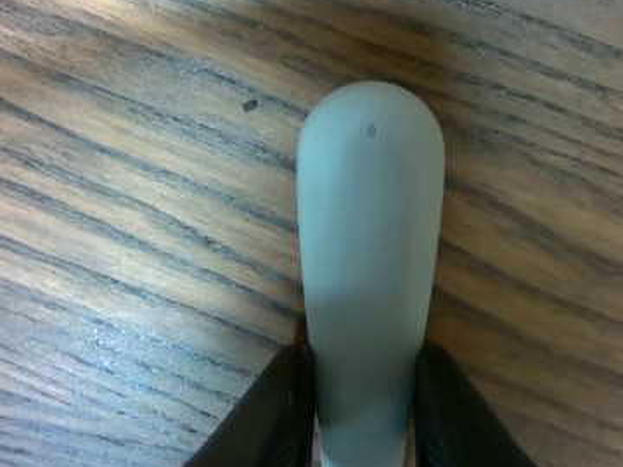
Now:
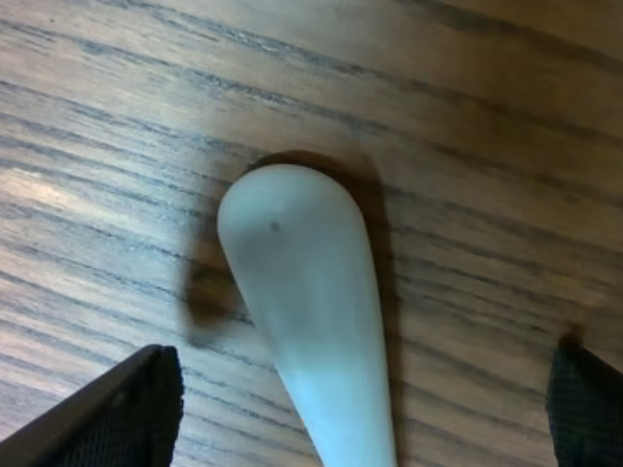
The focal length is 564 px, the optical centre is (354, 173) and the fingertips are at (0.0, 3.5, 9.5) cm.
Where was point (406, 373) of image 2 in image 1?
[466, 237]
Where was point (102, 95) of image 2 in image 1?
out of view
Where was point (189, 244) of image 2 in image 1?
[248, 66]
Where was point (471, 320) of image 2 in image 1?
[539, 161]
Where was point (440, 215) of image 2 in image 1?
[513, 28]
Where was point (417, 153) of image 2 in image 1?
out of view
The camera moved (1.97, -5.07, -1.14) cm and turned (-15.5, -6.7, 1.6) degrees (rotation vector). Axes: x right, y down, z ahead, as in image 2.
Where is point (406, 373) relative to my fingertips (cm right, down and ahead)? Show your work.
Match in image 1: (466, 237)
Lens distortion: small
Corrected for the turn = (466, 237) rotated by (15.5, 6.7, -1.6) degrees = (538, 79)
Parallax in y = 79 - 373 = -294 px
Pixels from centre = 79 - 173 = -94 px
Depth = (focal length · move down - pixels from centre · move ahead) / parallax = (564 · (-5.07) - (-94) · (-1.14)) / (-294) = (-2859.48 - 107.16) / (-294) = -2966.64 / (-294) = 10.1 cm
Right of the camera = (x - centre x) · depth / focal length = (406 - 354) · 10.1 / 564 = 0.9 cm
Down from the camera = (y - centre y) · depth / focal length = (373 - 173) · 10.1 / 564 = 3.6 cm
Offset = (right, down, depth) - fingertips = (0.9, 3.6, 10.1) - (0.0, 3.5, 9.5) = (0.9, 0.1, 0.6) cm
Would the fingertips close on that exact spot? maybe
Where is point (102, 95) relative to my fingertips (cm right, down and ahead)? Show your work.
Match in image 1: out of view, so can't triangulate
Estimated depth ≈ 8.1 cm
Right of the camera = (x - centre x) · depth / focal length = (102 - 354) · 8.1 / 564 = -3.6 cm
Down from the camera = (y - centre y) · depth / focal length = (95 - 173) · 8.1 / 564 = -1.1 cm
Offset = (right, down, depth) - fingertips = (-3.6, -1.1, 8.1) - (0.0, 3.5, 9.5) = (-3.6, -4.6, -1.4) cm
Would the fingertips close on that exact spot? no
